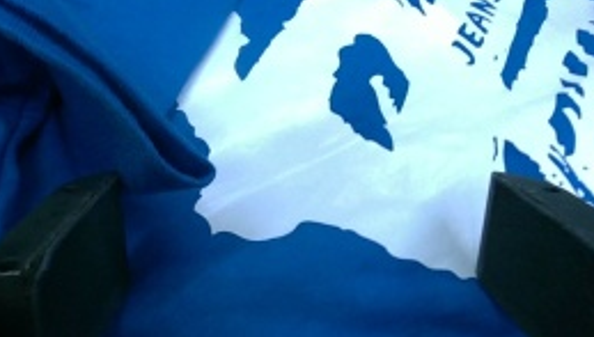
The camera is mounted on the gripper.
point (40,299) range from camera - 2.4 inches.
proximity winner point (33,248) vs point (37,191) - Point (33,248).
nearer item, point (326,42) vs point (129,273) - Point (129,273).
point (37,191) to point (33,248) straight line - 1.4 inches.
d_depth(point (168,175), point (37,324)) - 1.3 inches.
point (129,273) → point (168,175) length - 0.8 inches.
